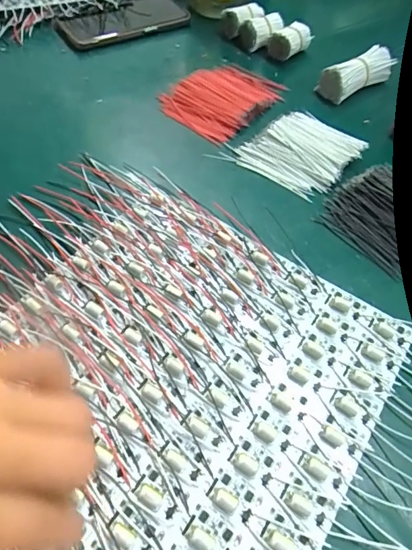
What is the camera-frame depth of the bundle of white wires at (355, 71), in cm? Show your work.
Edges: (316, 93), (391, 55)
Physical size across the line of sight ≈ 9.6 cm
Apparent size = √((391 - 316)² + (93 - 55)²) = 84 px
Focal length ≈ 410 px
Depth = focal length × physical size / apparent size = 410 × 9.6 / 84 = 46.9 cm
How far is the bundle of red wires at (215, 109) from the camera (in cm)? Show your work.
Edges: (158, 100), (286, 88)
Physical size across the line of sight ≈ 14.1 cm
Apparent size = √((286 - 158)² + (100 - 88)²) = 129 px
Depth = focal length × physical size / apparent size = 410 × 14.1 / 129 = 44.8 cm
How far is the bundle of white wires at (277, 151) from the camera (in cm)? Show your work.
Edges: (206, 156), (367, 143)
Physical size across the line of sight ≈ 15.7 cm
Apparent size = √((367 - 206)² + (156 - 143)²) = 162 px
Depth = focal length × physical size / apparent size = 410 × 15.7 / 162 = 39.7 cm
